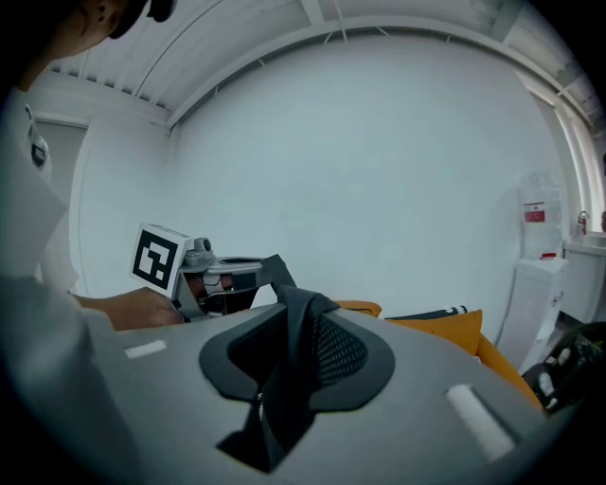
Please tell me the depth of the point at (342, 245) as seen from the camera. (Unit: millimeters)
About 735 millimeters.
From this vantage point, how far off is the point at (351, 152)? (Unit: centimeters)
That's 68.1 centimeters.
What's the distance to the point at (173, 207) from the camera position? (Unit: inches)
The depth is 51.6 inches.
